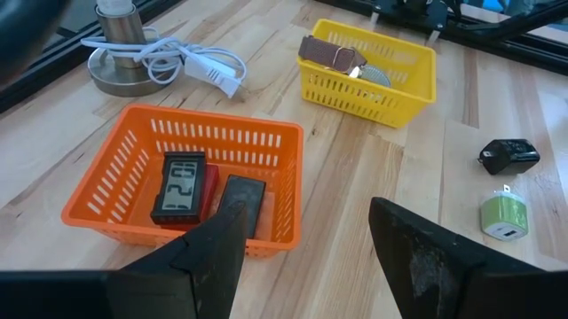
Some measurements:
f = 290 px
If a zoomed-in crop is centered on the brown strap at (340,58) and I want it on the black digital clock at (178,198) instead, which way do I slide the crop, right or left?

left

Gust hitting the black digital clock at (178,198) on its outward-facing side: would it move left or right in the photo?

right

